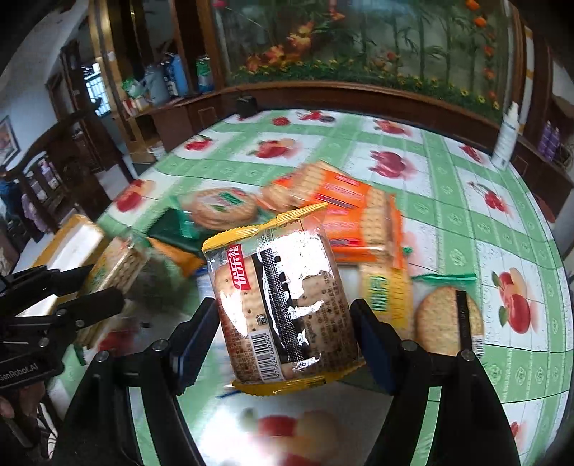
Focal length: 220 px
point (120,190) distance from viewpoint: 1.96 m
3D dist point (120,190) to point (230,202): 2.56 m
closest to lens, point (141,123) or point (323,124): point (323,124)
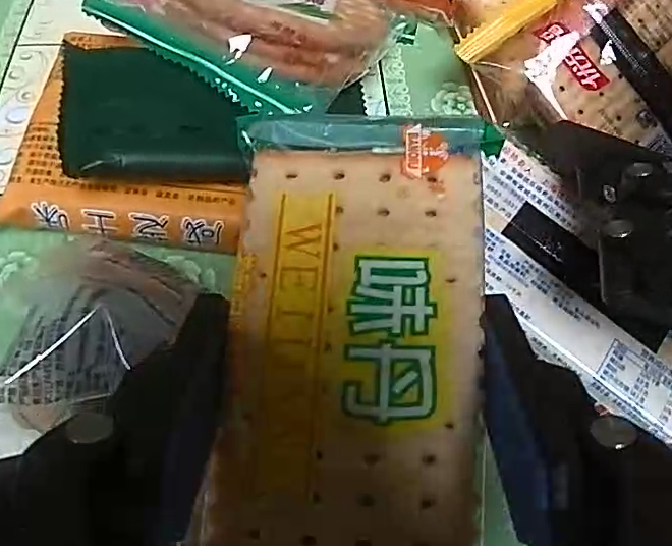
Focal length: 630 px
point (137,102) distance from viewpoint: 0.16 m
3D dist point (471,523) to point (638,462): 0.03 m
closest to lens, point (638,462) or point (471,523): point (638,462)
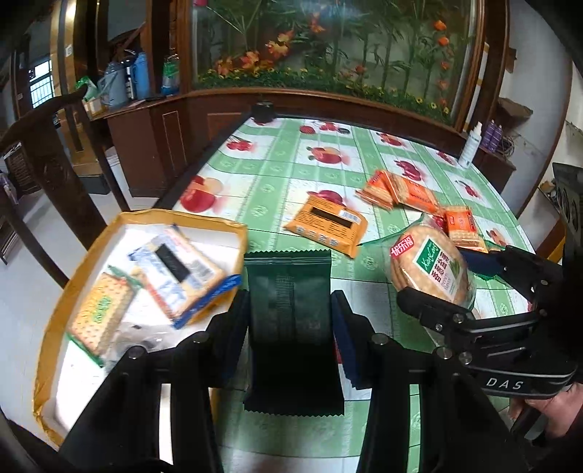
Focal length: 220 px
point (312,327) distance from viewpoint: 0.11 m
3D dist point (442,226) to point (201,195): 0.41 m
closest to lens, point (445,313) or point (114,315): point (445,313)
